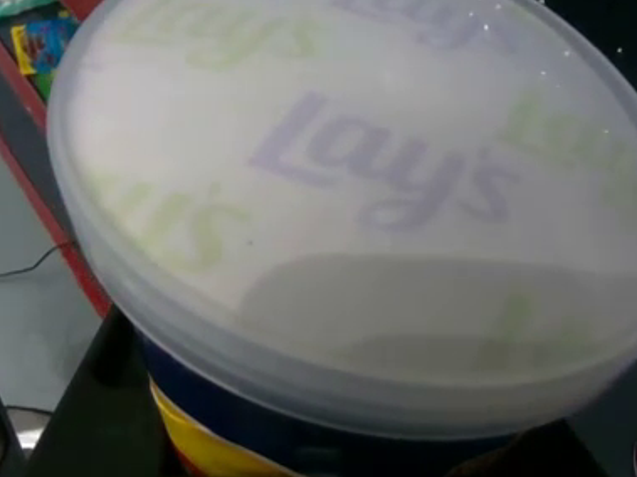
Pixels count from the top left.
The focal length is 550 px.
the spot at pixel 31,209 distance to camera = 1.34 m
the spot at pixel 21,183 range from camera = 1.35 m
larger camera distance the spot at pixel 52,358 or the spot at pixel 597,415 = The spot at pixel 52,358
distance the spot at pixel 66,279 to the spot at pixel 54,264 = 0.05 m
the spot at pixel 12,17 range from camera = 0.97 m
point-to-point distance the spot at pixel 12,17–the spot at pixel 52,358 = 0.71 m
